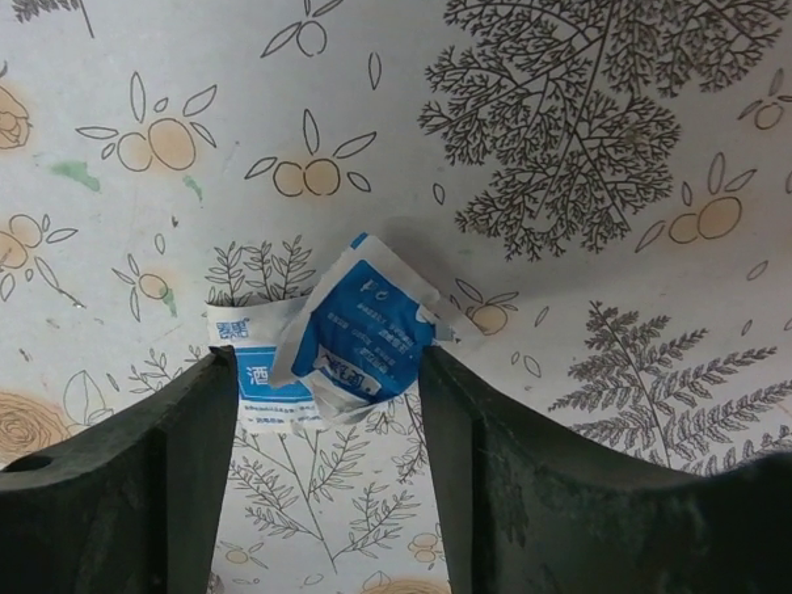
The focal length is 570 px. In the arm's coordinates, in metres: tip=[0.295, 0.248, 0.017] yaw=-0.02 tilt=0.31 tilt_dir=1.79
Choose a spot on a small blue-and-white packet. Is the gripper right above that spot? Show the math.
Small blue-and-white packet: pixel (376, 315)
Where the gripper would land: (329, 340)
Error right in the picture ≈ 0.013 m
Error up in the picture ≈ 0.008 m
Picture right, in the arm's axes = (cos(yaw), sin(yaw)) = (cos(-0.02), sin(-0.02)) = (1.000, -0.020)
Picture up, in the arm's axes = (-sin(yaw), cos(yaw)) = (0.020, 1.000)
Move = error right × picture right + error up × picture up = 0.013 × (1.000, -0.020) + 0.008 × (0.020, 1.000) = (0.013, 0.008) m
Target = tip + move = (0.295, 0.248) + (0.013, 0.008) = (0.308, 0.256) m
Length of the move = √(0.013² + 0.008²) = 0.015 m
Lined up (within 0.02 m)? 0.015 < 0.02, so yes
